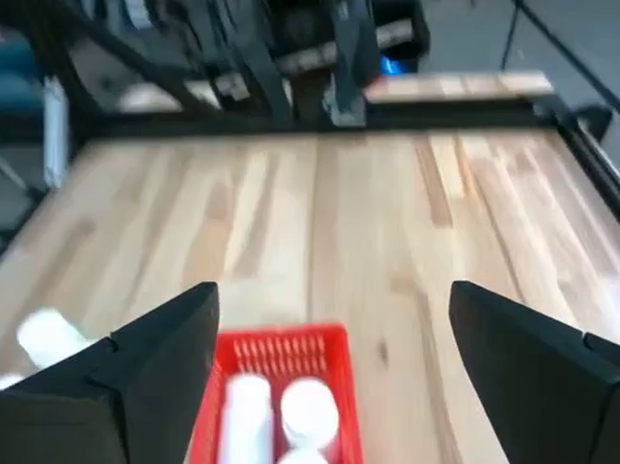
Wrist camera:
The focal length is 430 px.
Horizontal direction the red basket near x=287, y=353 must be moved in the image to align with the gripper: right.
The vertical direction in the picture that takes the bottle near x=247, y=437 to the red basket near x=287, y=353 is up.
To avoid the bottle, the gripper should sidestep right.
